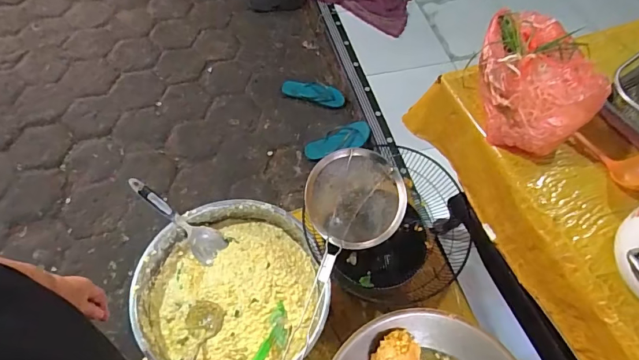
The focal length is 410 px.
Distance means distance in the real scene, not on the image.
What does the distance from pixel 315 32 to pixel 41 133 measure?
116.2 centimetres

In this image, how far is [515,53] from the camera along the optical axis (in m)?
0.70

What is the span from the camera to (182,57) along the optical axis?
5.725ft

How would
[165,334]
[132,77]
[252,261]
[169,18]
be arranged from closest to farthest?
[165,334] < [252,261] < [132,77] < [169,18]

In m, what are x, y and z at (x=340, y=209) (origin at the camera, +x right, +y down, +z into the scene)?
(0.045, 0.065, 0.895)

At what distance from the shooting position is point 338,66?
1788mm

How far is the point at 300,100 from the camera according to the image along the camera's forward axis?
5.462 feet

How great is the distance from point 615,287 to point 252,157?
1167 mm

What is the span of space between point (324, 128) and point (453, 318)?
100.1 cm

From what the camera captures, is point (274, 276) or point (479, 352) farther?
point (274, 276)

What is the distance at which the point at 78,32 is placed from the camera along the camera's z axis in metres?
1.74

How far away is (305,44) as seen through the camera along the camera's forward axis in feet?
6.03

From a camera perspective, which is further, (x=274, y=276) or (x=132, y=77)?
(x=132, y=77)

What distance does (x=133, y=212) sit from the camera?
4.462 ft

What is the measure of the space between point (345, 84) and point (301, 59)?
0.26 m

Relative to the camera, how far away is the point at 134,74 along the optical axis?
1664mm

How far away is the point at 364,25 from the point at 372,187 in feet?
3.80

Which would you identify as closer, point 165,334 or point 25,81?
point 165,334

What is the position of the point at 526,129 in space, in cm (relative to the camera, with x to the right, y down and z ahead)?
(34.6, -8.5, 68.7)

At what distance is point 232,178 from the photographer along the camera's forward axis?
1457 mm

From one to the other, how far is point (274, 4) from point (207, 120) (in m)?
0.71

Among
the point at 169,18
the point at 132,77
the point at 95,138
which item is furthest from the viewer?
the point at 169,18

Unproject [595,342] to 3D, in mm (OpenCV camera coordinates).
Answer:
(444, 261, 661)
